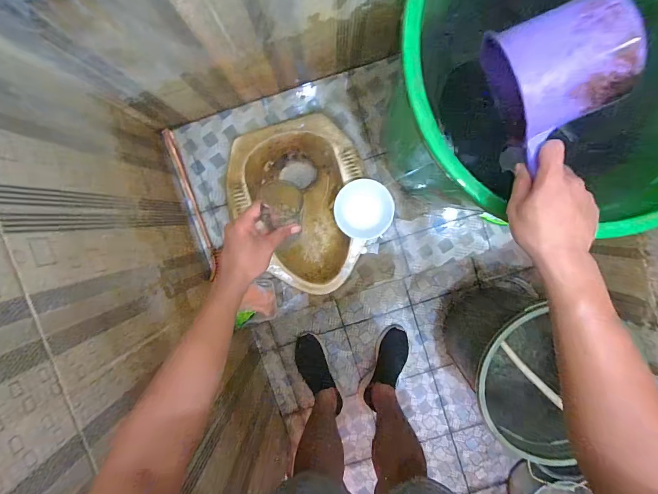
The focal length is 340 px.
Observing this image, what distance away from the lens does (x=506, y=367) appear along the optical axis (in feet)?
3.256

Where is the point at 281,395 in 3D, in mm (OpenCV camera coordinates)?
(-170, 534, 1231)

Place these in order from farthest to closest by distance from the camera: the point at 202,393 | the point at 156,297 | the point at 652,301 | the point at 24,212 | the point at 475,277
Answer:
the point at 475,277 > the point at 652,301 > the point at 156,297 > the point at 24,212 > the point at 202,393

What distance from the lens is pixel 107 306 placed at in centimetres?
56.1

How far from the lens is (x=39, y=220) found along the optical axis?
1.613ft

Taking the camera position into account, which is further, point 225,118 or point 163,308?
point 225,118

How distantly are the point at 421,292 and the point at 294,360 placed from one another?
51.5 centimetres

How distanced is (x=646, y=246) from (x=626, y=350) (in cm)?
66.7

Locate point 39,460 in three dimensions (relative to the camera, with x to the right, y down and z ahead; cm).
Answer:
(-32.7, 24.1, 38.7)

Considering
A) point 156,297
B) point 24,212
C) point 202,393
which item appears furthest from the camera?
point 156,297

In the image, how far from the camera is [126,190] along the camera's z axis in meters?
0.747

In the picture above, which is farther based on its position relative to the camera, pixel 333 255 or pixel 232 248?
pixel 333 255

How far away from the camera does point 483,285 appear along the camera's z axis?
1.178 m

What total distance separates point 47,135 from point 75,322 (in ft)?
1.058

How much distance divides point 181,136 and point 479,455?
4.815ft

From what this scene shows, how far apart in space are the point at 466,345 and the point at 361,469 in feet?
1.907

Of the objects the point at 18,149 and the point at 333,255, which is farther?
the point at 333,255

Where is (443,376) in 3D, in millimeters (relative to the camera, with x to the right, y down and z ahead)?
(407, 460, 1215)

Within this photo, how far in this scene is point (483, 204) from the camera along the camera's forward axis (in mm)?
446

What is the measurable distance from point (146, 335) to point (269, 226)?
1.065 feet

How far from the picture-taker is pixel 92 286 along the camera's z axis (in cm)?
54.3

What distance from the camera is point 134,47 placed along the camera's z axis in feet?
2.026

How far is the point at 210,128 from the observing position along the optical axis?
997mm
